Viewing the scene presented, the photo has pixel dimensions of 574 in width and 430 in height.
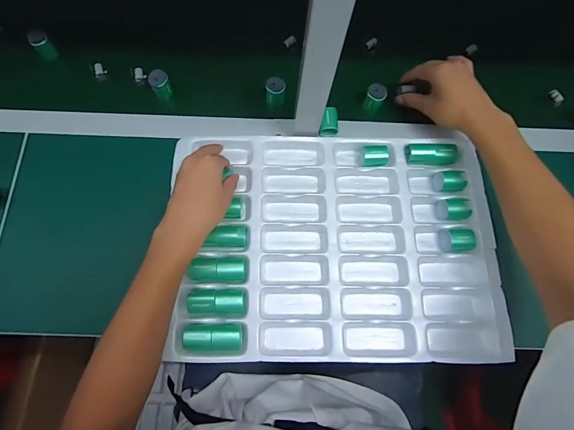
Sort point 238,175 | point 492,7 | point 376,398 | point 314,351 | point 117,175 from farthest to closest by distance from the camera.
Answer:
point 492,7, point 117,175, point 376,398, point 238,175, point 314,351

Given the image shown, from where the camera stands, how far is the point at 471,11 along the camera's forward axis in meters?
0.882

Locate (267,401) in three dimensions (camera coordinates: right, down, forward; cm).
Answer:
(-2.9, 27.2, 49.3)

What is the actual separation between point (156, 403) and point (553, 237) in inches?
23.01

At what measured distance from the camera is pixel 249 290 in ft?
1.468

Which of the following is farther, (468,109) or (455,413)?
(455,413)

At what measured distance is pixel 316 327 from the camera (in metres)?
0.466

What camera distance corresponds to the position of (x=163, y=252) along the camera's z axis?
0.367 m

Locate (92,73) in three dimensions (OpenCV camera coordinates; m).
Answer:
(-0.320, -0.231, 0.541)

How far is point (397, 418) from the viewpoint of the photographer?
1.768ft

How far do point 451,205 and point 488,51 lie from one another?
0.672m

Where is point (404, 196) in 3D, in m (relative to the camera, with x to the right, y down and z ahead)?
(0.168, -0.027, 0.497)

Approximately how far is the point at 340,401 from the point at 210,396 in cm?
20.5

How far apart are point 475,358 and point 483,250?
147mm

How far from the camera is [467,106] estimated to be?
0.454m

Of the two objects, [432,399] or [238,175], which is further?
[432,399]

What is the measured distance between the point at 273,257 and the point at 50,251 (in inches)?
16.05

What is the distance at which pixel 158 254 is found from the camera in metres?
0.368

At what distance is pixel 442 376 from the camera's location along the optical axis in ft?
3.647

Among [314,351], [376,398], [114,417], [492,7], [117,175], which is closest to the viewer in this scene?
[114,417]

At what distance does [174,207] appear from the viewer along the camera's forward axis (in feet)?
1.269

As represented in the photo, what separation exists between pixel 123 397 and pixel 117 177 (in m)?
0.512

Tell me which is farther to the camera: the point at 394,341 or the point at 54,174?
the point at 54,174
